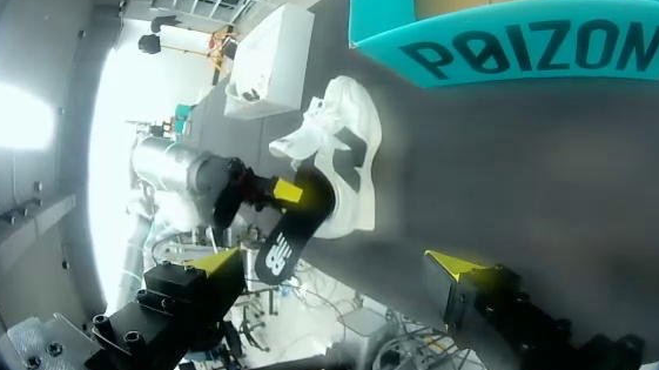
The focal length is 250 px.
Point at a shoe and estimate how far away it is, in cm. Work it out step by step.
Location: (337, 135)
Edges: (310, 104), (374, 227)
Size in pixels = √((374 - 310)² + (227 - 104)²) = 139 px
True size ≈ 23.9 cm
Distance from the camera = focal length · true size / size in pixels = 250 · 23.9 / 139 = 43.0 cm
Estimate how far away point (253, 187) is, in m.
0.379
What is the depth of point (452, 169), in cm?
31.9
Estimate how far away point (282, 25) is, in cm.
54.5
